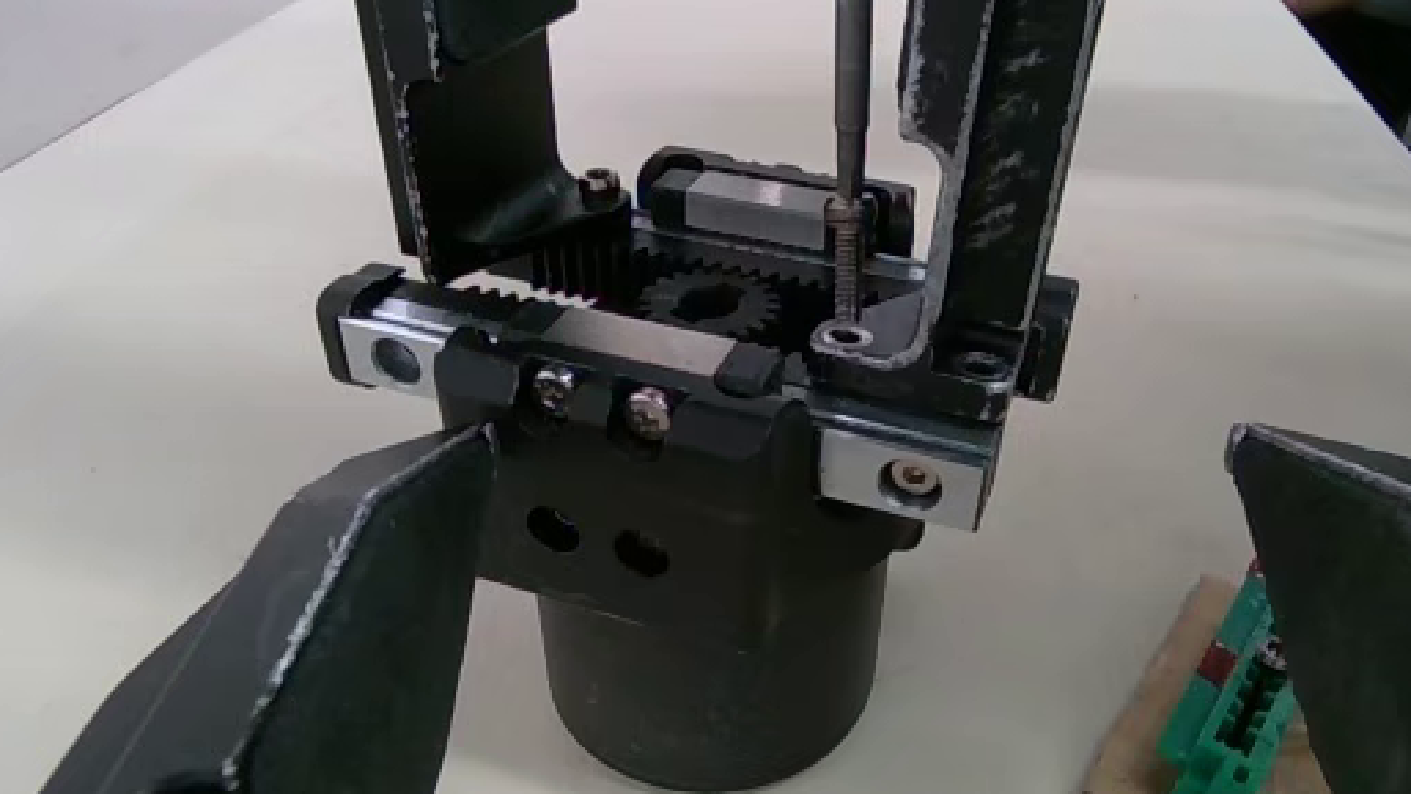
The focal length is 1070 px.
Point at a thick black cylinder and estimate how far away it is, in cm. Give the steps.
Pixel: (701, 712)
Edges: (554, 703), (874, 670)
Apparent size = √((874 − 554)² + (703 − 670)²) = 322 px
Real size ≈ 4.2 cm
Depth = focal length × real size / apparent size = 1070 × 4.2 / 322 = 14.0 cm
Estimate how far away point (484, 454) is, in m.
0.096
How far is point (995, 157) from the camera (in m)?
0.091
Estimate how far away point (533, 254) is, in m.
0.126
